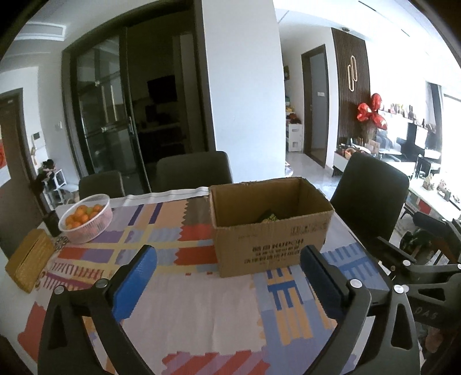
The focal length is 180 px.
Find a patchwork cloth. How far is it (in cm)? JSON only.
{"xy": [184, 311], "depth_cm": 28.6}
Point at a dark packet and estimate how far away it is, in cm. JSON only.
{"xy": [268, 216], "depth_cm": 45.0}
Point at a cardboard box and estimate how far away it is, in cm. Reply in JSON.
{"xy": [270, 247], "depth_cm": 31.1}
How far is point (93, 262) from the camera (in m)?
0.383
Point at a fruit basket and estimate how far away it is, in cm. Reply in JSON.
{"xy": [87, 219], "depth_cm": 46.9}
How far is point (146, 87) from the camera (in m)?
1.289
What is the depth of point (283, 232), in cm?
29.3
